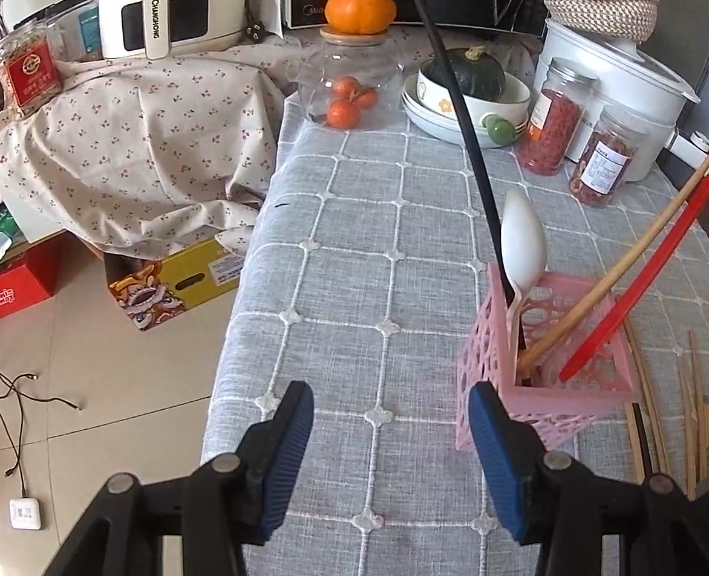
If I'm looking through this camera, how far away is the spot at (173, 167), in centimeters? 49.0 centimeters
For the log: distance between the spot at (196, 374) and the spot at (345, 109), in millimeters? 472 millimeters
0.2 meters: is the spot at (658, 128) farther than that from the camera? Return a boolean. True
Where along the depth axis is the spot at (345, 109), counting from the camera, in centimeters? 42.6 centimeters
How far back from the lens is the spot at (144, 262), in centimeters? 55.4 centimeters
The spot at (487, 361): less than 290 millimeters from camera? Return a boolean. True
